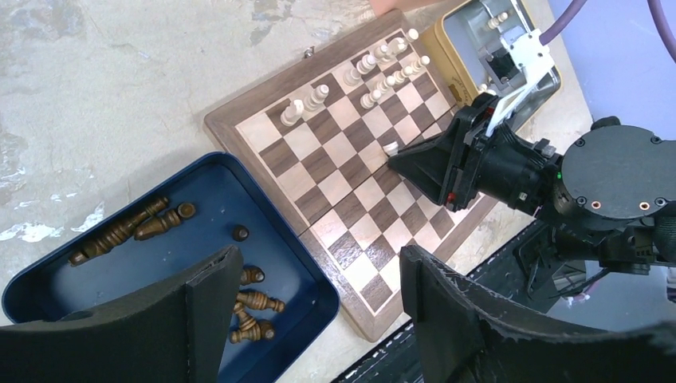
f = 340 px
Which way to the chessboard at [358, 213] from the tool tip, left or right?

Right.

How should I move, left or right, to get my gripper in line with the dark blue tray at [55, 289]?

Left.

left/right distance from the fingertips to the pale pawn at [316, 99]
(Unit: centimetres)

Left 1.9 cm.

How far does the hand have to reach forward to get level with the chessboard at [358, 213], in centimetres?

Roughly 15.5 cm.

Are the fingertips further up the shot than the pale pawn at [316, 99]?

No.

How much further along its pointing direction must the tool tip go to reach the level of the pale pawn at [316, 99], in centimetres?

Roughly 21.4 cm.

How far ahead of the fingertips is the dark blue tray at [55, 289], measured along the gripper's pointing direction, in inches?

Roughly 1.8 in.

